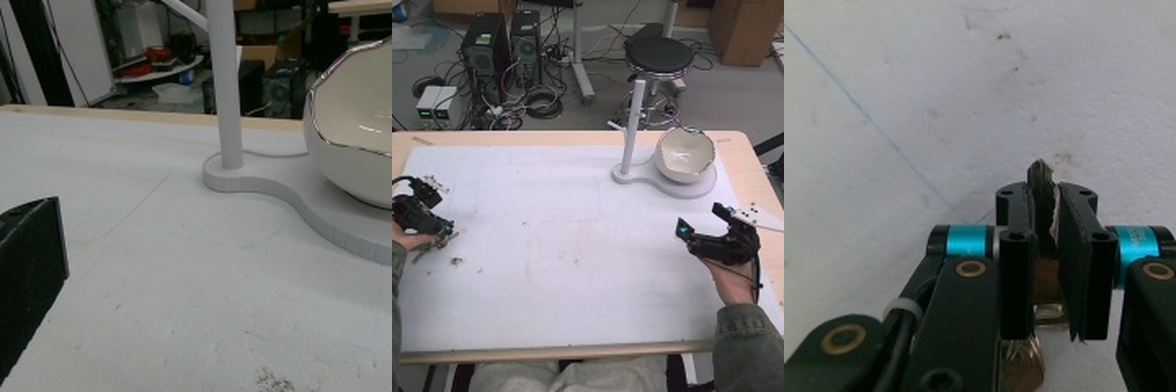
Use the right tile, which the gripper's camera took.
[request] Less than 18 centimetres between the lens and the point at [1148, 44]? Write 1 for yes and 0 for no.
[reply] 1
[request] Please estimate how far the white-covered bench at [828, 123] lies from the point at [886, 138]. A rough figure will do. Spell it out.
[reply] Two centimetres.
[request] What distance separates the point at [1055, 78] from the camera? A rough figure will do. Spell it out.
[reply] Thirteen centimetres.
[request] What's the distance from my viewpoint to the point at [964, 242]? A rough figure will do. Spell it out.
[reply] Nine centimetres.
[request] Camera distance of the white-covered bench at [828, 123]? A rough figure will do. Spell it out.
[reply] Fourteen centimetres.
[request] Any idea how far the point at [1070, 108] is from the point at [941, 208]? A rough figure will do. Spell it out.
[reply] Six centimetres.
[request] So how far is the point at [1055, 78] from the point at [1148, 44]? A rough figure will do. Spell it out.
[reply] Four centimetres.
